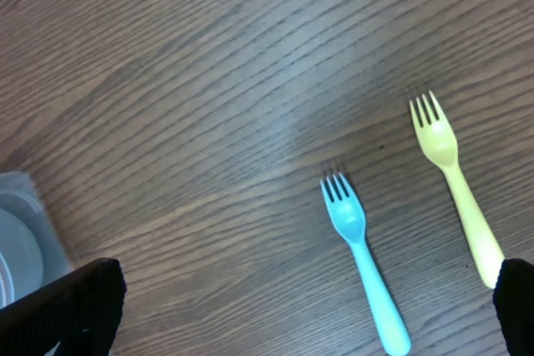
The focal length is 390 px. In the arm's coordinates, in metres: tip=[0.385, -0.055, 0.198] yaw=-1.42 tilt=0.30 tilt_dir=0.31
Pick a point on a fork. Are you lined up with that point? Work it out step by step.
Fork: pixel (343, 204)
Going straight down, the gripper lands at: (318, 149)
Error right in the picture: about 0.019 m
Error up in the picture: about -0.040 m
Picture right, in the arm's axes = (cos(yaw), sin(yaw)) = (cos(-1.42), sin(-1.42)) = (0.150, -0.989)
Picture up, in the arm's axes = (-sin(yaw), cos(yaw)) = (0.989, 0.150)
Move = error right * picture right + error up * picture up = 0.019 * (0.150, -0.989) + (-0.040) * (0.989, 0.150) = (-0.037, -0.025) m
Goal = tip + move = (0.385, -0.055) + (-0.037, -0.025) = (0.348, -0.080) m
Distance to move = sqrt((-0.037)^2 + (-0.025)^2) = 0.045 m
Lined up (within 0.02 m)? 0.045 >= 0.02, so no
